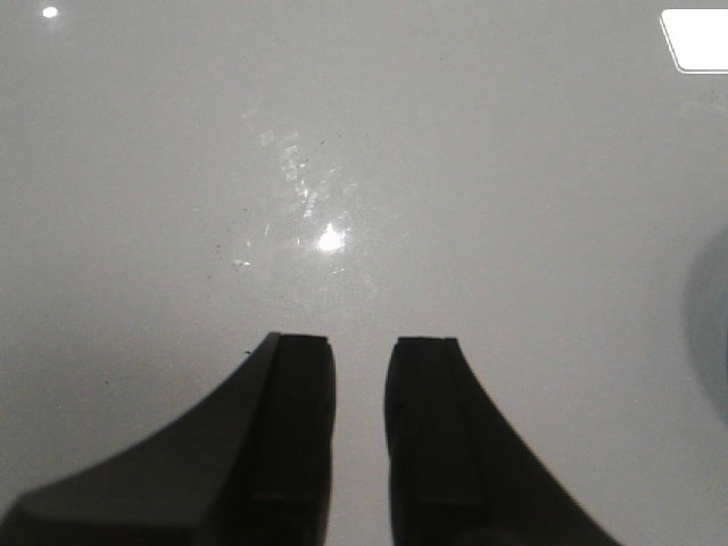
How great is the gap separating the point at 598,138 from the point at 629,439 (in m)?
0.195

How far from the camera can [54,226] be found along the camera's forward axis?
0.345 meters

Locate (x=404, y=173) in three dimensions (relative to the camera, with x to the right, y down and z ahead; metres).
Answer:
(0.026, -0.048, 0.361)

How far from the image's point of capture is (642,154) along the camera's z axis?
366 millimetres

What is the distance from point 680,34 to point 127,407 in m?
0.453

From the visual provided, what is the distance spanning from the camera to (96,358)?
0.302m

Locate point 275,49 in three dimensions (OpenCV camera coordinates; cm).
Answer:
(-6.7, -14.9, 42.0)

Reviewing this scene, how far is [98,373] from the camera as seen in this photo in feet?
0.978

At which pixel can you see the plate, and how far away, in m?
(711, 308), 0.312 m

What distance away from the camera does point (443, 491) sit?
0.071 m

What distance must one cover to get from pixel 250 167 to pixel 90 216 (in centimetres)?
10.2

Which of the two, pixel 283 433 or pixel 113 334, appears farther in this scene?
pixel 113 334

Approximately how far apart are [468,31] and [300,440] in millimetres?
405

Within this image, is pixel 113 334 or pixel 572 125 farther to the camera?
pixel 572 125

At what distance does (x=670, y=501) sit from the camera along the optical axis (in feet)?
0.868

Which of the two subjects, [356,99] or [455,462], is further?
[356,99]

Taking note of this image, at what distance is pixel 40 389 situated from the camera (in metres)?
0.295

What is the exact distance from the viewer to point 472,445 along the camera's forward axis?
0.080 meters
